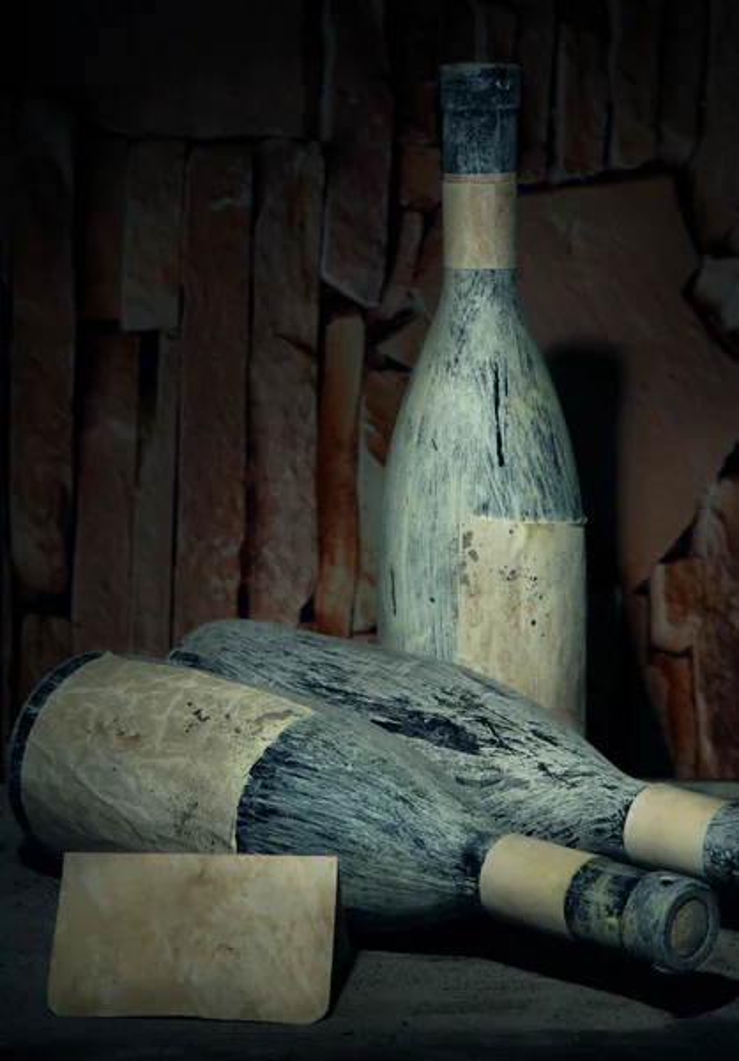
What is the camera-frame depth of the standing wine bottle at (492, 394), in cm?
122.2
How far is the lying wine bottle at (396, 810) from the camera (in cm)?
110.0
